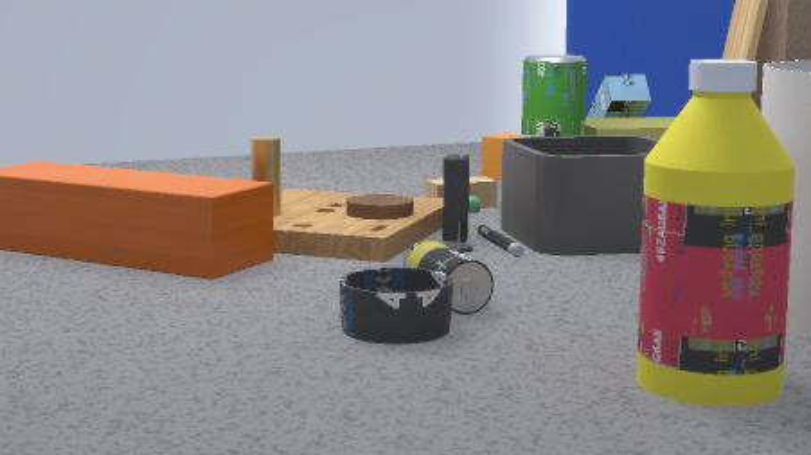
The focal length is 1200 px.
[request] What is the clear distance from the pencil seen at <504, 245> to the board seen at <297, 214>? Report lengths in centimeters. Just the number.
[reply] 2.6
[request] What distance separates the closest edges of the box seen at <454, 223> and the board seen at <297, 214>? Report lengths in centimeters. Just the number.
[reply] 1.3
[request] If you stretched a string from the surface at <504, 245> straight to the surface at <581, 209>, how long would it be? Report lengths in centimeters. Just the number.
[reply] 6.2
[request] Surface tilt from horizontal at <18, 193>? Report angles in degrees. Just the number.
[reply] 90
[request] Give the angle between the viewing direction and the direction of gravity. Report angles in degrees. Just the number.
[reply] 79
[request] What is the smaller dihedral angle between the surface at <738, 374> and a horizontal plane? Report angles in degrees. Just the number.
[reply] 89
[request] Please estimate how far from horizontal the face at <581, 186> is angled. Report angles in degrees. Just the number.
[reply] 90
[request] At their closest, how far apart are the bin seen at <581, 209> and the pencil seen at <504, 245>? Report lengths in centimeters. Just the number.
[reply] 1.4
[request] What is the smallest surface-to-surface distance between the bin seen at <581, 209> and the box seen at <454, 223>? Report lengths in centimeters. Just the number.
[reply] 3.4
